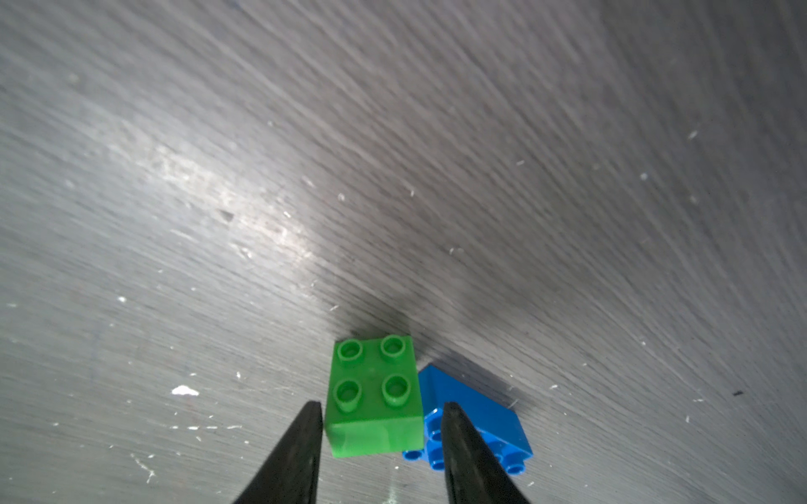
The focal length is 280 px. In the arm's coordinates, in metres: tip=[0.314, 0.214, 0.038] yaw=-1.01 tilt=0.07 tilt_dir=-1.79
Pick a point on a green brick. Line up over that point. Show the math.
Green brick: at (374, 422)
Spot straight below the gripper: (393, 414)
Error right in the image ≈ -0.006 m
Error up in the image ≈ 0.005 m, after correcting for the viewing angle (in raw pixels, the point is below the landing spot)
Image right, in the arm's axes = (cos(yaw), sin(yaw)) = (cos(-1.01), sin(-1.01)) = (0.532, -0.847)
Image up, in the arm's axes = (-sin(yaw), cos(yaw)) = (0.847, 0.532)
Move = error right × image right + error up × image up = -0.006 × (0.532, -0.847) + 0.005 × (0.847, 0.532) = (0.001, 0.008) m
New position = tip + move = (0.314, 0.214) + (0.001, 0.008) = (0.315, 0.222) m
Length of the move = √(0.001² + 0.008²) = 0.008 m
Lined up before the move (within 0.02 m)? 0.008 < 0.02, so yes
